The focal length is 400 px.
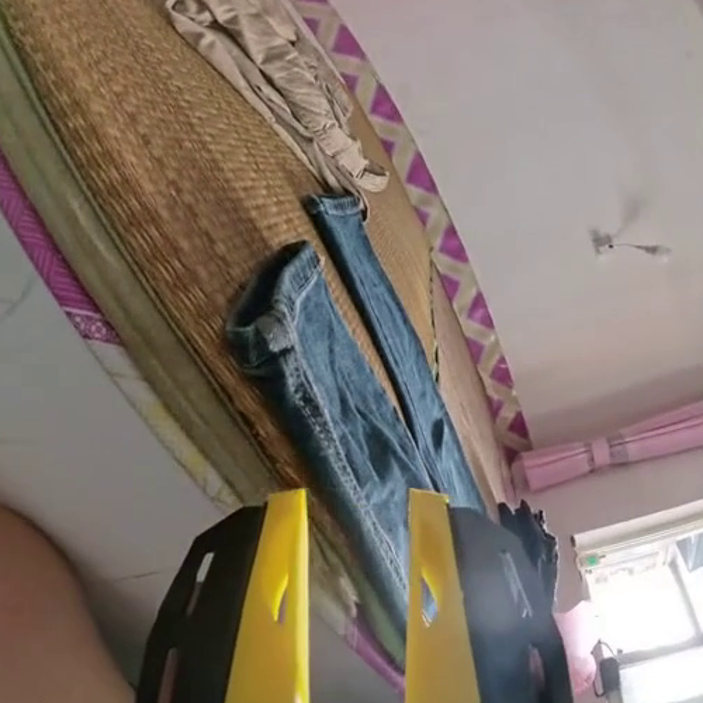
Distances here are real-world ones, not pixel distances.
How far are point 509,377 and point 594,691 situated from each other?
2.423 m

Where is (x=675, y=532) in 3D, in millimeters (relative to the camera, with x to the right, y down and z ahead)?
(2504, 1148, 2196)

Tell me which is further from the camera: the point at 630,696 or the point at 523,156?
the point at 523,156

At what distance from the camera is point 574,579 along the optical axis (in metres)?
2.196

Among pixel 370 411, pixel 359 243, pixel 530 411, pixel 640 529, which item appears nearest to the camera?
pixel 370 411

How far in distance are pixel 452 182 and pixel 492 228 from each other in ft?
1.408

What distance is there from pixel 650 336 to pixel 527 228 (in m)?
1.326

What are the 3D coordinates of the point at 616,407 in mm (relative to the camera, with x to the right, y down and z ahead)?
(2323, 332, 3050)

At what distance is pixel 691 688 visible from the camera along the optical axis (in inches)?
48.06

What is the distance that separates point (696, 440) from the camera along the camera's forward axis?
2.513 meters

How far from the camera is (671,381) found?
9.245 ft

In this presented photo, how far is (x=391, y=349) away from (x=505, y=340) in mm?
2750

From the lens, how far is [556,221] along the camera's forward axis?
264.7cm

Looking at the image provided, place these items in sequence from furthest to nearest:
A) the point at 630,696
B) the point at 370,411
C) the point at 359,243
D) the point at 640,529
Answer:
the point at 640,529 > the point at 630,696 > the point at 359,243 > the point at 370,411

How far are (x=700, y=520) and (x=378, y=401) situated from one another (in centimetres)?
337.1

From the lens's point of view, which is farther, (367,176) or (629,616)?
(629,616)

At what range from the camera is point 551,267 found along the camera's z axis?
2.790 m

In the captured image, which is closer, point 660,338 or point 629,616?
point 629,616

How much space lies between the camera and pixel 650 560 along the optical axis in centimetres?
218.2

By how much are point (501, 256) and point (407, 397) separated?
2.582 meters

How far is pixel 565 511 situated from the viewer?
268.9cm

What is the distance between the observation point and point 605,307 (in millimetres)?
2791

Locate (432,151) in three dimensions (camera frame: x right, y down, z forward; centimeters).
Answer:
(52.3, -140.6, 263.4)
